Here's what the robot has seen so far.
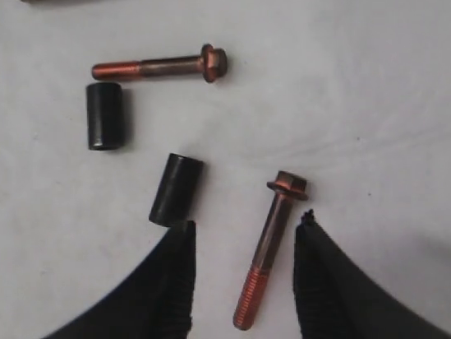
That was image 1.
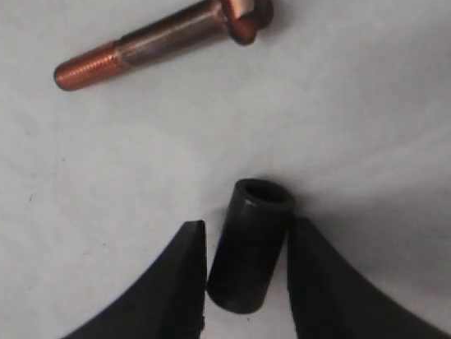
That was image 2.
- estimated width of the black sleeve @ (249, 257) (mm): 17
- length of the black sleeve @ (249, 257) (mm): 37
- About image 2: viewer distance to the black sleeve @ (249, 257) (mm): 108
